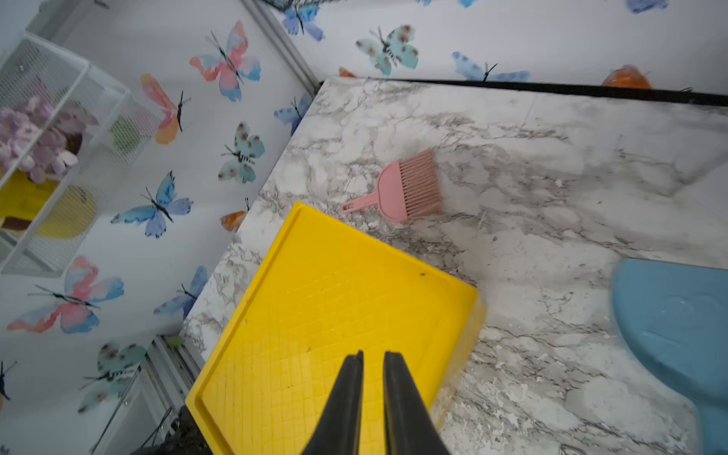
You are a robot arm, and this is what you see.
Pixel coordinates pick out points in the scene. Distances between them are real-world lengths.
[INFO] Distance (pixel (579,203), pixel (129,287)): 84.9 centimeters
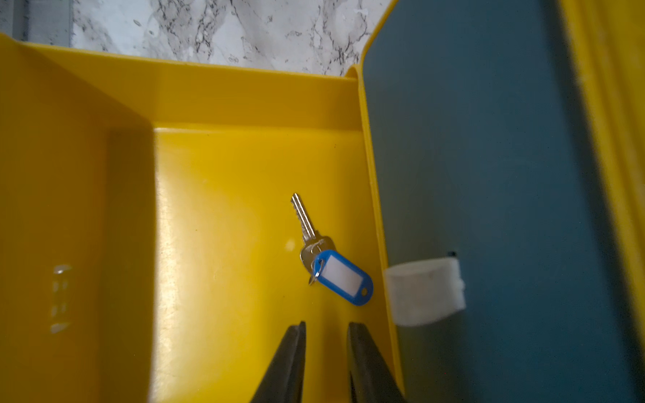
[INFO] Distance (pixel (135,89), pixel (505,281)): 16.4 centimeters
